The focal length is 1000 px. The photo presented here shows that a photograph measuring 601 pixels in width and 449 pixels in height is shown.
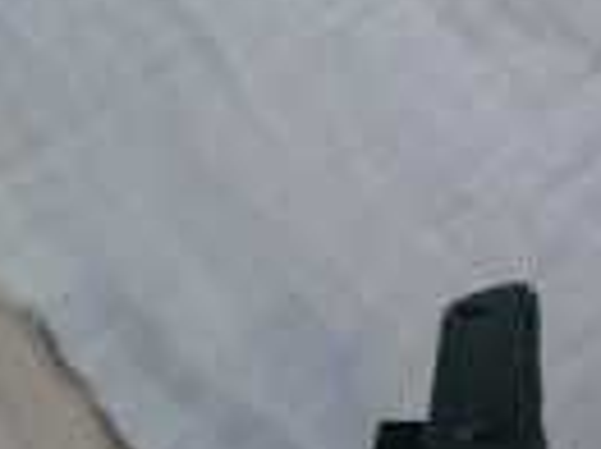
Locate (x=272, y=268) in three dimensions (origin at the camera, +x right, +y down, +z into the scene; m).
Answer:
(-0.004, 0.008, 0.185)

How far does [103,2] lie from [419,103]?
79 millimetres

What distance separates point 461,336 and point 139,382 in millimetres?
96

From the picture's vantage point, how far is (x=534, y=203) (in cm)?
18.3

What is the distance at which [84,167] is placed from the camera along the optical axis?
0.682 ft

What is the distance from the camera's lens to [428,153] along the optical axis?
195 mm

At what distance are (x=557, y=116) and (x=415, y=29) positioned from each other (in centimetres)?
3.9

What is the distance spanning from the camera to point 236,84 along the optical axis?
215 mm

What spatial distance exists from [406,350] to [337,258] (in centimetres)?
2.4

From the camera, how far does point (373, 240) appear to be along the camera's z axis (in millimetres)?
184

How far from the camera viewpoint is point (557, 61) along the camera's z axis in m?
0.20

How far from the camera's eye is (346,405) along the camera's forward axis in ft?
0.54

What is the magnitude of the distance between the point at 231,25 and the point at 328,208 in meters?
0.06

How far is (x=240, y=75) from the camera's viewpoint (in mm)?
217

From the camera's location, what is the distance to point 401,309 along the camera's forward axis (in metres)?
0.17

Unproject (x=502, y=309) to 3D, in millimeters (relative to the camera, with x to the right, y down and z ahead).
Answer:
(20, 8, 94)

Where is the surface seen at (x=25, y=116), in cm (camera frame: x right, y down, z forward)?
(-5.4, -2.1, 21.9)
